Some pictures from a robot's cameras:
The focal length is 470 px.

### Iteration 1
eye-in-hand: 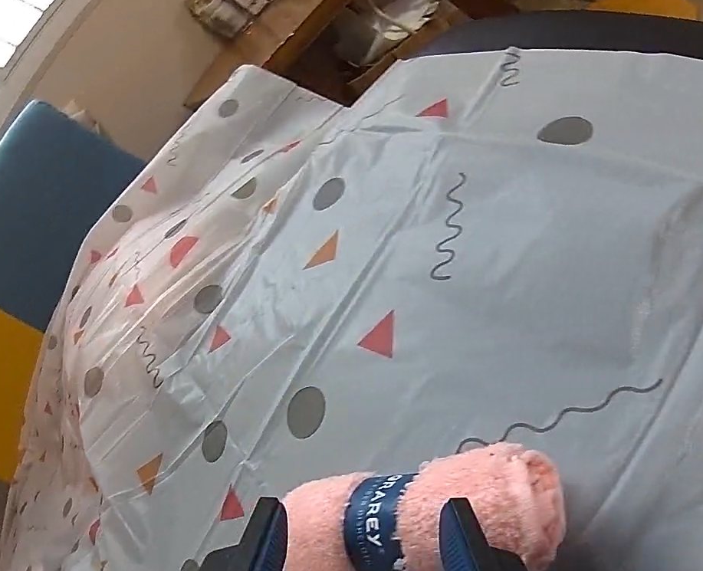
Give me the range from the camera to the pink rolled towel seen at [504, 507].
approximately 12.4 cm

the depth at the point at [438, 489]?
approximately 14.3 cm


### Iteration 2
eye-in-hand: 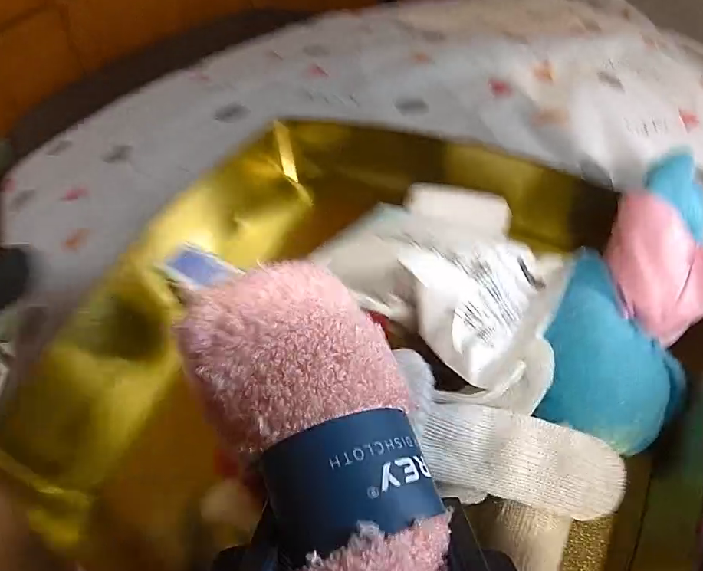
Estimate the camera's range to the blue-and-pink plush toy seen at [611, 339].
approximately 15.0 cm

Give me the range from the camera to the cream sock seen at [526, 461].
approximately 13.3 cm

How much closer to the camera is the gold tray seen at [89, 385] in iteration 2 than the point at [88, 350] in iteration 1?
20.7 cm

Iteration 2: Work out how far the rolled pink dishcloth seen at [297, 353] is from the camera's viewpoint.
approximately 10.5 cm

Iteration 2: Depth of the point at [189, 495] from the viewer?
approximately 18.7 cm

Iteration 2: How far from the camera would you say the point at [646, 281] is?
approximately 16.8 cm

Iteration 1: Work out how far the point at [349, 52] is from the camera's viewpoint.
approximately 81.1 cm

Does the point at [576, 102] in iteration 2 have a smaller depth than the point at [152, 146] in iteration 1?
yes

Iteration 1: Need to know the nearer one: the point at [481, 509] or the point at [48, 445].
the point at [481, 509]

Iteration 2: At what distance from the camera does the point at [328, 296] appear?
approximately 11.8 cm

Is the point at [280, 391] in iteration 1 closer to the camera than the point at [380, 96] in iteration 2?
yes

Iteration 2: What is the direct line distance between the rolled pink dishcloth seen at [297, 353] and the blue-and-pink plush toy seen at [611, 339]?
approximately 11.4 cm

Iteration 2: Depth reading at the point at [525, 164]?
approximately 25.5 cm

